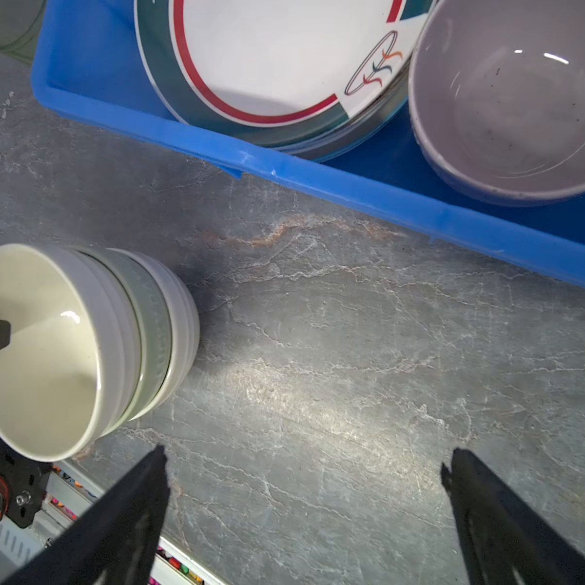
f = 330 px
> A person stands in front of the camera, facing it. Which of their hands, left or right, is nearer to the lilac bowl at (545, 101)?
left
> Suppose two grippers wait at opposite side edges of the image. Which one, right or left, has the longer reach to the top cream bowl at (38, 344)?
right
